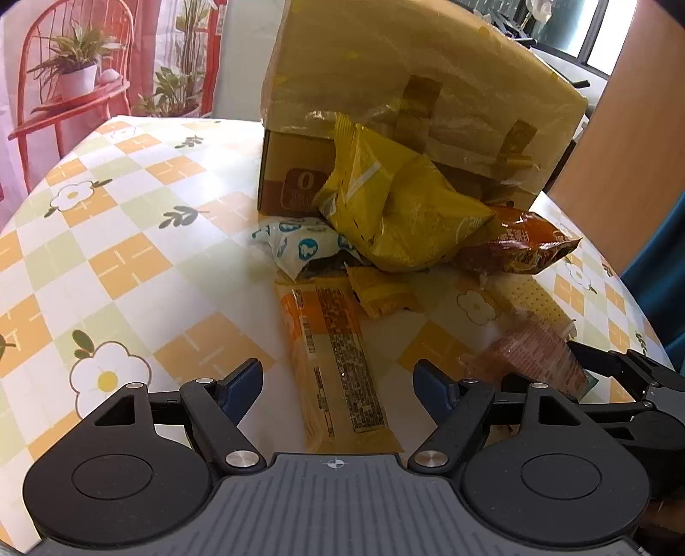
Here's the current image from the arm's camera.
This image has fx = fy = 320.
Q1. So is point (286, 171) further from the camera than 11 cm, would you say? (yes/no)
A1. yes

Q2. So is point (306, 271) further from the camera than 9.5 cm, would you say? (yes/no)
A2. yes

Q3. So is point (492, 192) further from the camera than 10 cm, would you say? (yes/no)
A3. yes

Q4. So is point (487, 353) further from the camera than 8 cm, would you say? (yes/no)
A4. yes

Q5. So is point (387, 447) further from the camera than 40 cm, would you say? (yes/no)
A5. no

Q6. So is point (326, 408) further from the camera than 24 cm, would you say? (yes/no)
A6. no

